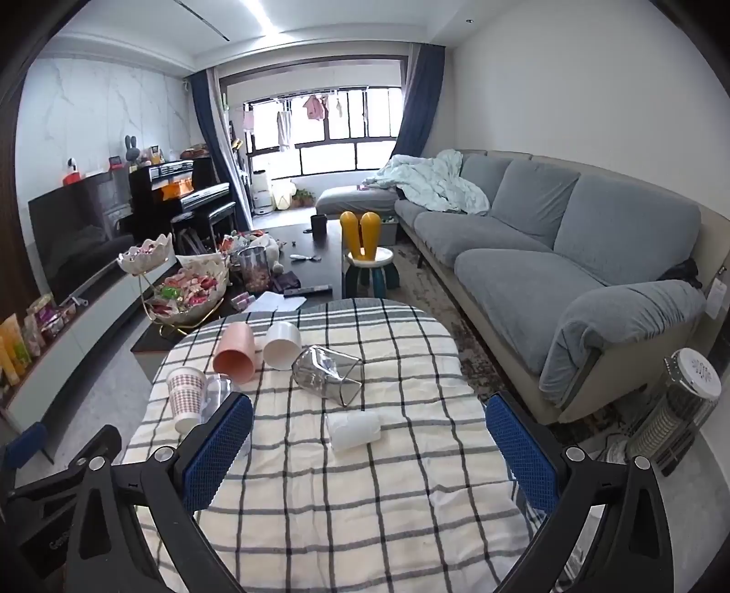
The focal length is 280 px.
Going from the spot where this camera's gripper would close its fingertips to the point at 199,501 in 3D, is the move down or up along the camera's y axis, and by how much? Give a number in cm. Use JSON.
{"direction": "down", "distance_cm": 1.9}

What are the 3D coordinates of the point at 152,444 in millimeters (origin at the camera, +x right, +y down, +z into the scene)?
(-344, 207, 311)

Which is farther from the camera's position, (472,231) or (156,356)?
(472,231)

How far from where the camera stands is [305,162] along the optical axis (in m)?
4.20

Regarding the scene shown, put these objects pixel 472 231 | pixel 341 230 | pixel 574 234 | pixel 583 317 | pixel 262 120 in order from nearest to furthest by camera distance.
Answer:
pixel 583 317, pixel 574 234, pixel 472 231, pixel 341 230, pixel 262 120

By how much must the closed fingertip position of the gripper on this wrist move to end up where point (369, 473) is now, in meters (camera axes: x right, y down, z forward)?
(0.000, 0.159, 0.176)

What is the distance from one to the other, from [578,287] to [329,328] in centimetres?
91.1

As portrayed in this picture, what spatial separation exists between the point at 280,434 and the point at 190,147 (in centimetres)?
379.6

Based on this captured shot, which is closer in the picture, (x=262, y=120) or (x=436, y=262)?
(x=436, y=262)

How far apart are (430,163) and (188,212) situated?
2.31m

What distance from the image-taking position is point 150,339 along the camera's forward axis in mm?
696

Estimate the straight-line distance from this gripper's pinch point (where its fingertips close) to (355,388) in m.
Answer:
0.30

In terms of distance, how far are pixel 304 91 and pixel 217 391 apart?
14.498 feet

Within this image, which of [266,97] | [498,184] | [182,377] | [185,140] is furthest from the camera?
[266,97]

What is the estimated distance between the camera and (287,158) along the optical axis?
410.3cm

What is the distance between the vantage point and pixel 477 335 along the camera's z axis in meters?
1.30

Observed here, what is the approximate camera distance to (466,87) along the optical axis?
2235 millimetres

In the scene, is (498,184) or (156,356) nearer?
(156,356)

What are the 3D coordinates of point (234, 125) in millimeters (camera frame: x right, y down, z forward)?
(-2066, -2905, 3242)

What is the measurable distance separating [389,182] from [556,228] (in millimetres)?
1652

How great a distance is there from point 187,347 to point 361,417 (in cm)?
43.4

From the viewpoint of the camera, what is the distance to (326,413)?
1.280 ft

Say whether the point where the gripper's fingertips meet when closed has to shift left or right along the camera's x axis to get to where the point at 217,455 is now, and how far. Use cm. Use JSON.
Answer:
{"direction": "left", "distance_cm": 5.1}

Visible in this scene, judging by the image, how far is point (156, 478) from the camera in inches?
1.94

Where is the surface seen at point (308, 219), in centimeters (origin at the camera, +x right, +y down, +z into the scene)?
(-82.6, -128.9, 361.7)

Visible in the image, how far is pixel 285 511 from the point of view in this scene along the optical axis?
25.7cm

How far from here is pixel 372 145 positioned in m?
4.20
